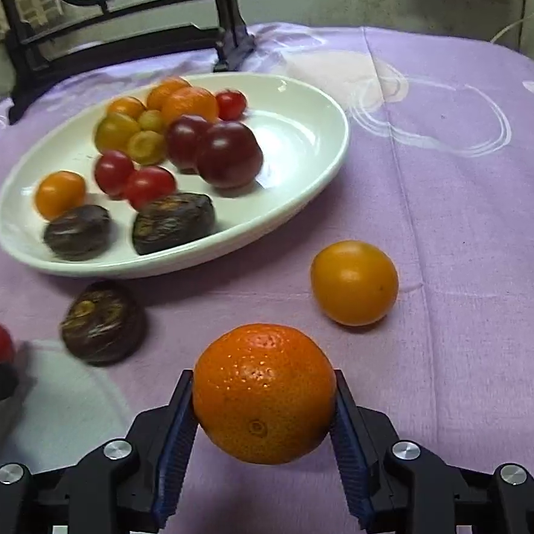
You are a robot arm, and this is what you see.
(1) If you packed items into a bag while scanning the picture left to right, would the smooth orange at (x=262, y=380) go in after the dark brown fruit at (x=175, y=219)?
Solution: yes
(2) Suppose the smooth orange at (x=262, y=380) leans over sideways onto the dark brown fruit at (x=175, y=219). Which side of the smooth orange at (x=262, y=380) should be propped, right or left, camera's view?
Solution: left
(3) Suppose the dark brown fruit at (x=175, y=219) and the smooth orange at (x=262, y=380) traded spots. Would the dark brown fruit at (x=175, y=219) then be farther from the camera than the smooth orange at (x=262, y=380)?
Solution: no
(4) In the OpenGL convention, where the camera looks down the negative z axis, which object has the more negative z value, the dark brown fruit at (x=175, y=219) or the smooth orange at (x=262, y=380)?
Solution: the dark brown fruit
